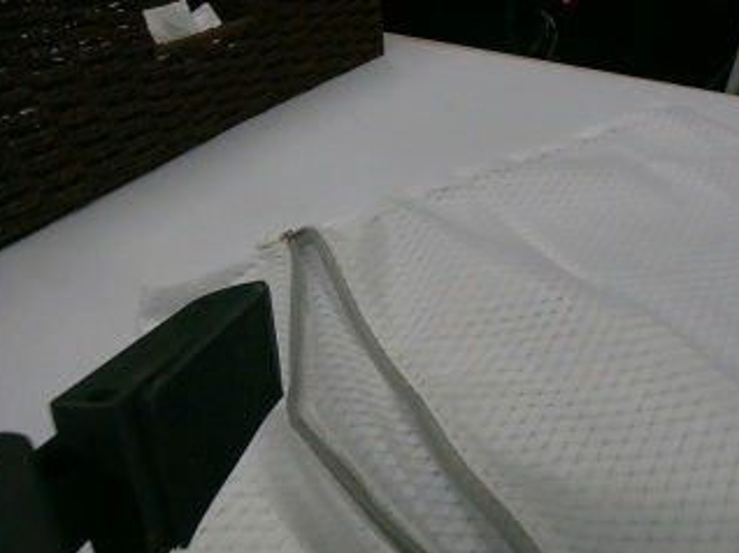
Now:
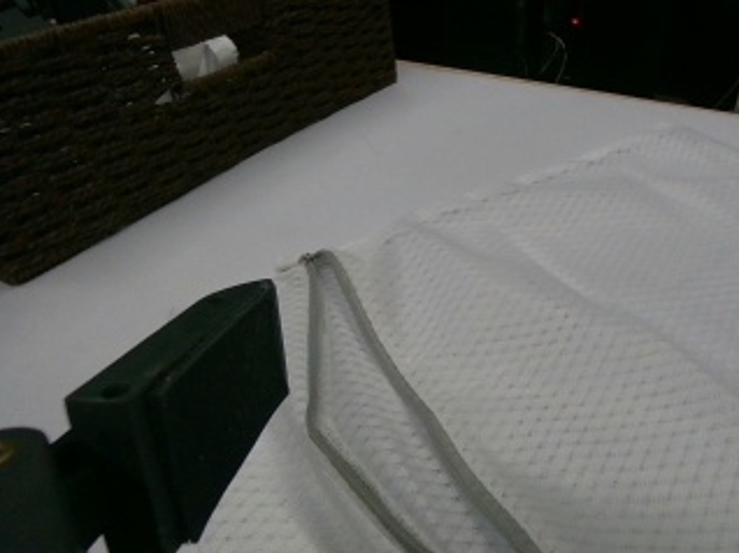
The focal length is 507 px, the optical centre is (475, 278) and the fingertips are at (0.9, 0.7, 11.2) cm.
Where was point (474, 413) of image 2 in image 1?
[464, 398]
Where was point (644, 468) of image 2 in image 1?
[642, 456]
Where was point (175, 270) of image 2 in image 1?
[148, 245]
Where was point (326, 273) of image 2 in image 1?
[309, 251]
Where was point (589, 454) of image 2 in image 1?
[584, 441]
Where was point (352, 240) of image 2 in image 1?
[337, 217]
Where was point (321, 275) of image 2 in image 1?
[304, 253]
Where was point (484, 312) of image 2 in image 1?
[475, 293]
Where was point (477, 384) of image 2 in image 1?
[468, 368]
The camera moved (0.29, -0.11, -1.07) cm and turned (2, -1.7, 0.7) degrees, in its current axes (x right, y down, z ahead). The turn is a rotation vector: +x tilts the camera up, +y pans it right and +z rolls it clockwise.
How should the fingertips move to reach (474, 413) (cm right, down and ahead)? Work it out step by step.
Same point in image 1: (464, 398)
Lens distortion: small
With the camera's turn undone = (464, 398) rotated by (-2, 1.7, -0.7) degrees = (481, 417)
Disparity in x = 481 - 474 = 7 px, too small to triangulate
Estimated depth: about 20.7 cm
Right of the camera = (x - centre x) * depth / focal length = (474 - 475) * 20.7 / 507 = 0.0 cm
Down from the camera = (y - centre y) * depth / focal length = (413 - 278) * 20.7 / 507 = 5.5 cm
From the fingertips = (right, down, depth) - fingertips = (0.0, 5.5, 20.7) - (0.9, 0.7, 11.2) = (-0.9, 4.8, 9.5) cm
Between the fingers? no
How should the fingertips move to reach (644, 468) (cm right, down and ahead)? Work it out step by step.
Same point in image 1: (642, 456)
Lens distortion: small
With the camera's turn undone = (642, 456) rotated by (-2, 1.7, -0.7) degrees = (663, 476)
Disparity in x = 663 - 644 = 19 px
Pixels from centre = 663 - 475 = 188 px
Depth = (focal length * move right - pixels from centre * move ahead) / disparity = (507 * 0.29 - 188 * (-1.07)) / 19 = (147.03 - (-201.16)) / 19 = 348.19 / 19 = 18.3 cm
Right of the camera = (x - centre x) * depth / focal length = (644 - 475) * 18.3 / 507 = 6.1 cm
Down from the camera = (y - centre y) * depth / focal length = (468 - 278) * 18.3 / 507 = 6.9 cm
From the fingertips = (right, down, depth) - fingertips = (6.1, 6.9, 18.3) - (0.9, 0.7, 11.2) = (5.2, 6.2, 7.1) cm
Between the fingers? no
